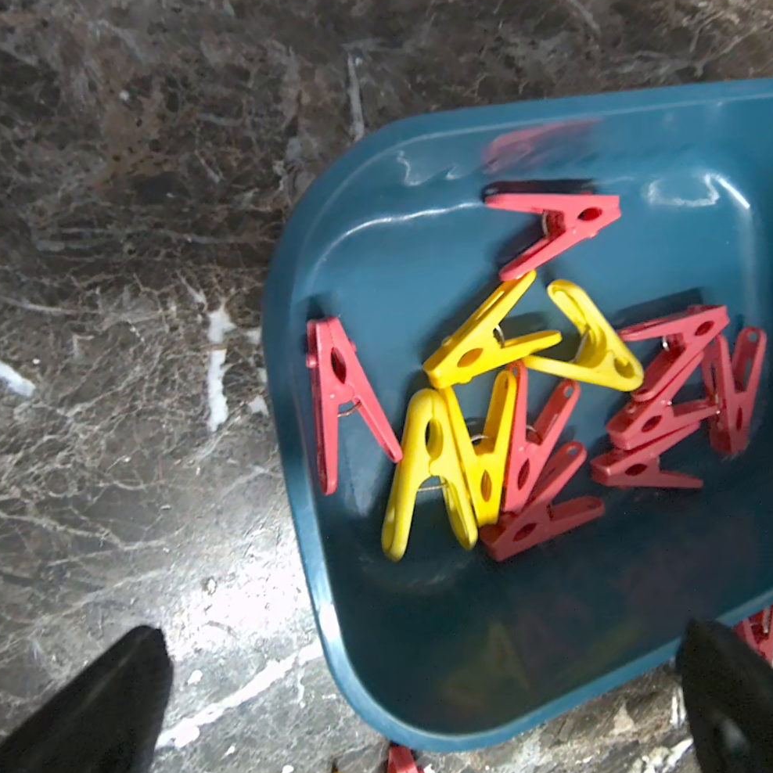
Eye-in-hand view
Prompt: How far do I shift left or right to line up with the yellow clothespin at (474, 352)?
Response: 0.9 in right.

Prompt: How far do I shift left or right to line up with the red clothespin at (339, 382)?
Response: 1.0 in left.

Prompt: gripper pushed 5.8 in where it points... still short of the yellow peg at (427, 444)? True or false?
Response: False.

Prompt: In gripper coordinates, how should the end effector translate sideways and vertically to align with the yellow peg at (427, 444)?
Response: 0.2 in right, 1.3 in down.

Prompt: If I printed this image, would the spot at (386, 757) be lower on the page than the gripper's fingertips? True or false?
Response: True.

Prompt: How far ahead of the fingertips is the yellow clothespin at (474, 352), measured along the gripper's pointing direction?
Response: 4.5 in.

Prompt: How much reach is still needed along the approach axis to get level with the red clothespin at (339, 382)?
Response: 3.6 in.

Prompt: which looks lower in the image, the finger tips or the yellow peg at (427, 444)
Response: The finger tips.

